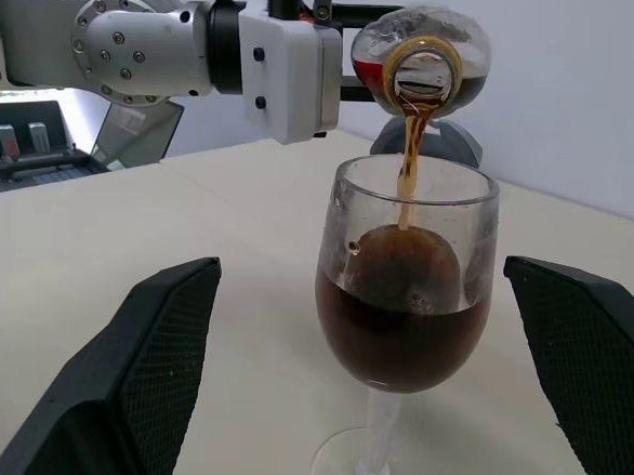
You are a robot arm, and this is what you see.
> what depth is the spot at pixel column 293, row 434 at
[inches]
9.7 in
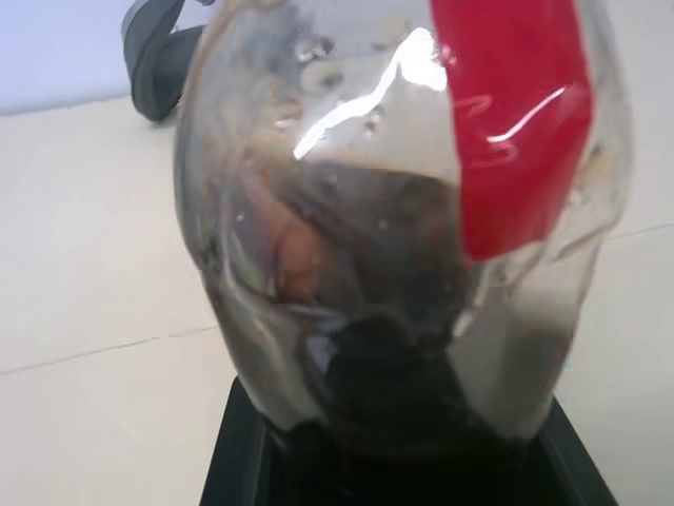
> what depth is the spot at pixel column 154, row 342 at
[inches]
6.7 in
